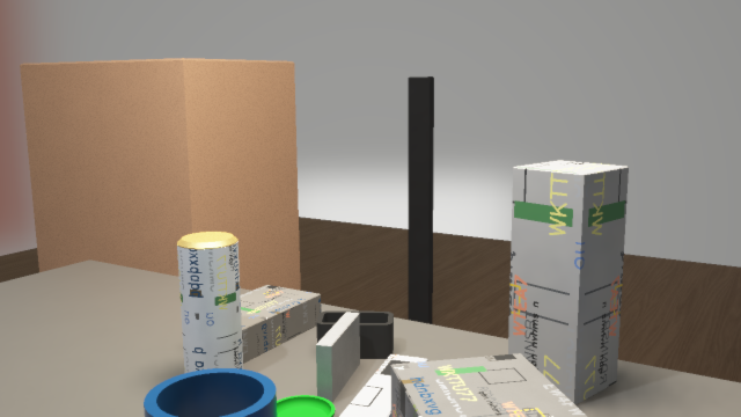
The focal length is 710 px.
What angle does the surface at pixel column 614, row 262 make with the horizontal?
around 90 degrees
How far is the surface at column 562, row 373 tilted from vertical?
around 0 degrees
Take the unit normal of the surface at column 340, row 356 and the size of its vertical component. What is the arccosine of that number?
around 90 degrees
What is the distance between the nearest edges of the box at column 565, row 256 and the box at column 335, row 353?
around 14.1 cm
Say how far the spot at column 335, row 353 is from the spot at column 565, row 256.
around 20.9 cm
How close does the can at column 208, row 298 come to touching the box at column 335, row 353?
around 8.2 cm
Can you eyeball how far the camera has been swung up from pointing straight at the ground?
around 80 degrees
